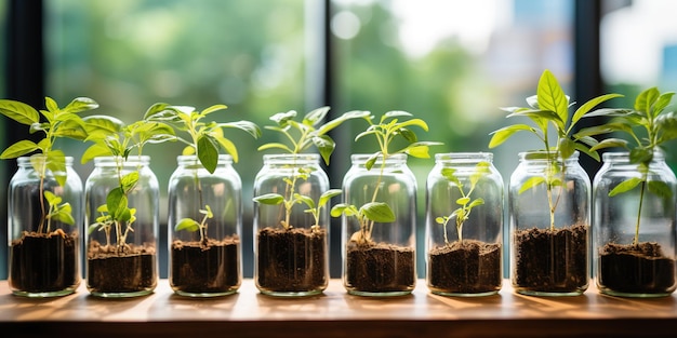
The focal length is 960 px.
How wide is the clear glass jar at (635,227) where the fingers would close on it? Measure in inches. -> About 3.1 inches
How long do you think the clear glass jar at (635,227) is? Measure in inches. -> About 5.5 inches
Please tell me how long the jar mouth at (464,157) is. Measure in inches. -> About 2.2 inches
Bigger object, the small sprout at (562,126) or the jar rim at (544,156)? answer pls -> The small sprout
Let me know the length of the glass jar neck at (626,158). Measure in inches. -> About 2.4 inches
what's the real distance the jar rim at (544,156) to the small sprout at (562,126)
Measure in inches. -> About 1.3 inches
